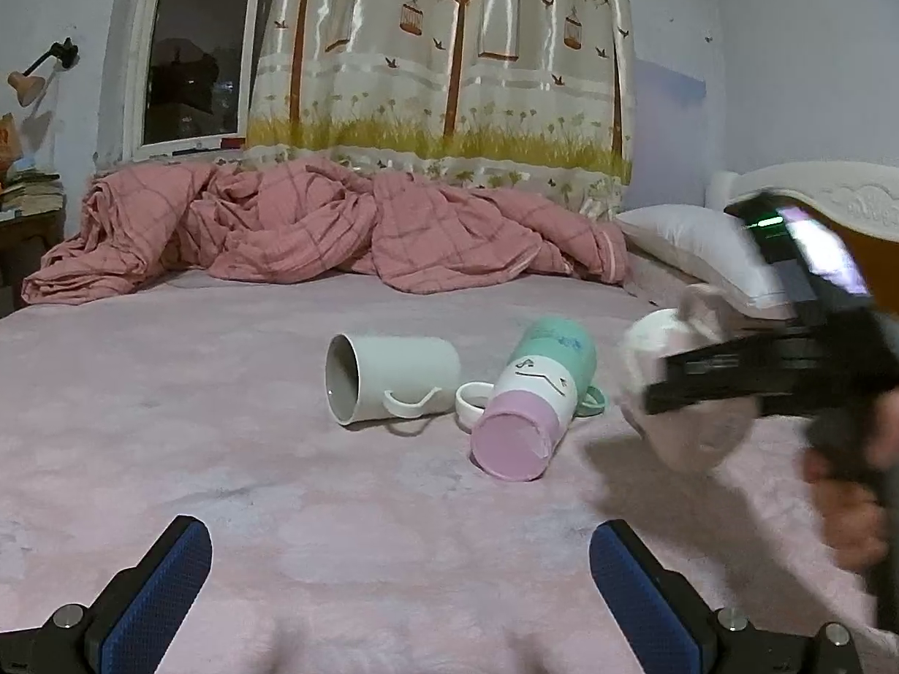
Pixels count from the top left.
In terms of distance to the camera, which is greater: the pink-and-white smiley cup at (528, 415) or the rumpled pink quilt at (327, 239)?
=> the rumpled pink quilt
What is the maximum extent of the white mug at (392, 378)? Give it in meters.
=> 0.131 m
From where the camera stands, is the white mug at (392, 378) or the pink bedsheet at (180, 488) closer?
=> the pink bedsheet
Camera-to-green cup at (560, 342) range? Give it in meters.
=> 0.429 m
